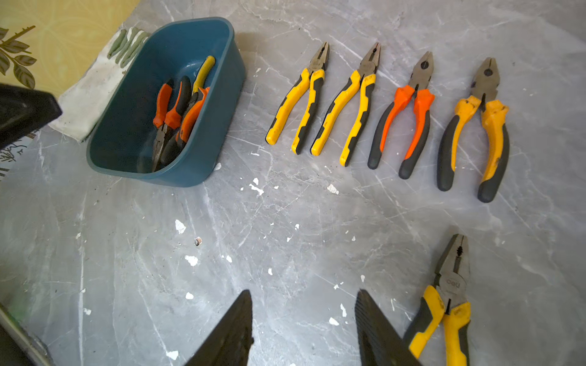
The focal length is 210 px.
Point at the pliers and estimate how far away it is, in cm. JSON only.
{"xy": [487, 79], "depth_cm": 23.4}
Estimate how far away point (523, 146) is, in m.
0.22
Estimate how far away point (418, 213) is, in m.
0.22
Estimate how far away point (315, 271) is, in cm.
22.0
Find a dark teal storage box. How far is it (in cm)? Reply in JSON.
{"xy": [174, 54], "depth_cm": 34.4}
